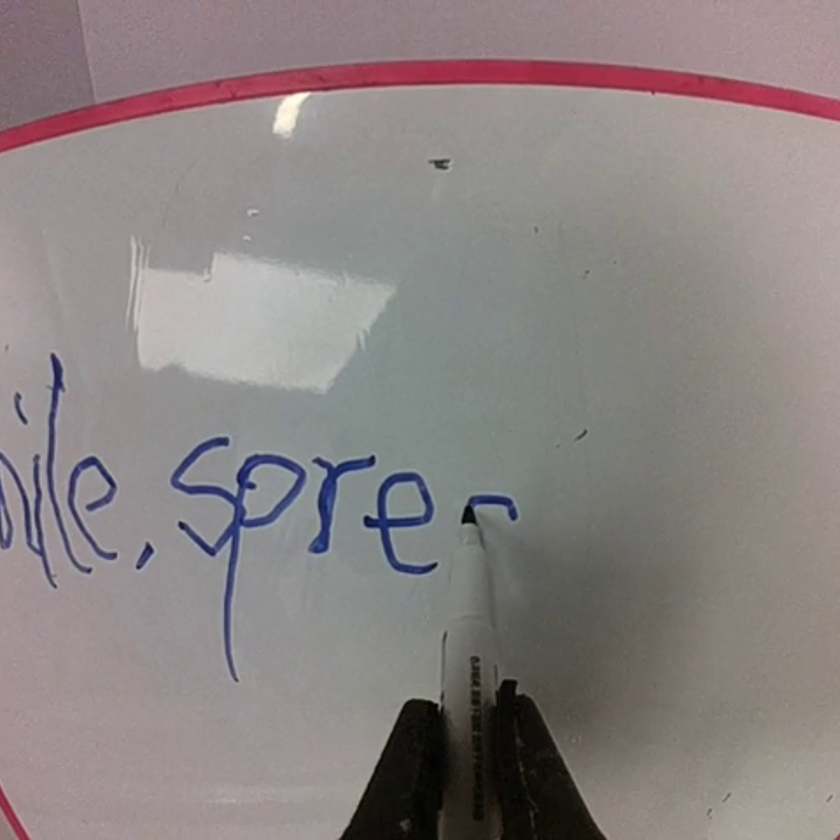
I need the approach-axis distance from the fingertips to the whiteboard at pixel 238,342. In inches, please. 2.5in
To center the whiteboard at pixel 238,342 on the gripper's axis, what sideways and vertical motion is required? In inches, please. left 2.1in, up 1.8in
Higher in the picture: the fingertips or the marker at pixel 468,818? the fingertips
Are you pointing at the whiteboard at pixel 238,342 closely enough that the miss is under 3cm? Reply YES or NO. NO
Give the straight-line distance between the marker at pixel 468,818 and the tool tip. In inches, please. 0.9in
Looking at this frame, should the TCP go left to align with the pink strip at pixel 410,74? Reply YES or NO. YES
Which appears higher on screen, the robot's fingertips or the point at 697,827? the robot's fingertips
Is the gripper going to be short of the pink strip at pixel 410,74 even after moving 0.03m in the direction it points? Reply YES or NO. YES
